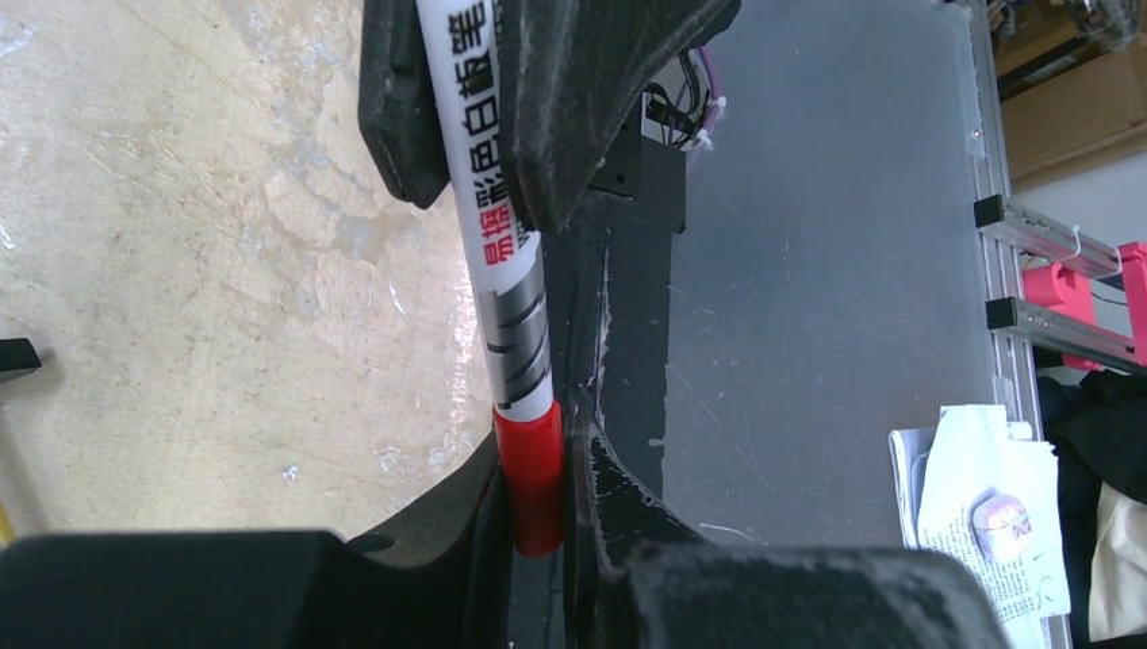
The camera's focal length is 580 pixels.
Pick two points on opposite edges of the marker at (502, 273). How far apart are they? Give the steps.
True span ≈ 1.0 cm
Edge pixels: (471, 279), (541, 266)
Span in pixels = √((541 − 471)² + (279 − 266)²) = 71 px
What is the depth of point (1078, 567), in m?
0.678
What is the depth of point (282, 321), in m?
0.279
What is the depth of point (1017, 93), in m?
2.055
